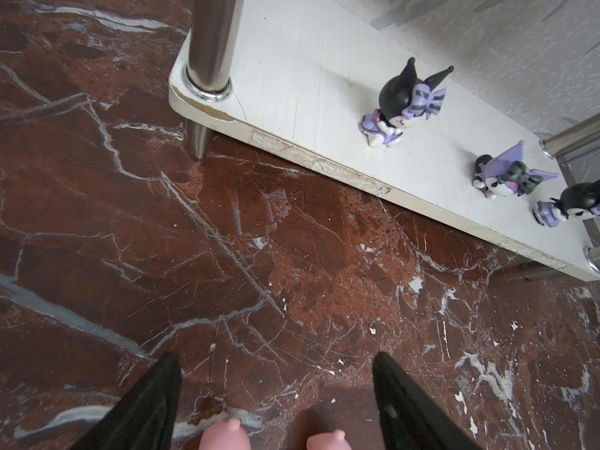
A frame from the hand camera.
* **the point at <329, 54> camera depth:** 22.9cm
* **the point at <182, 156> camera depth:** 20.0cm
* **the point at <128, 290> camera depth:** 15.3cm
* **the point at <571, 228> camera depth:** 33.7cm
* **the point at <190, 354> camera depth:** 15.7cm
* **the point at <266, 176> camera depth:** 23.2cm
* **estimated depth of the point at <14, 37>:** 16.9cm
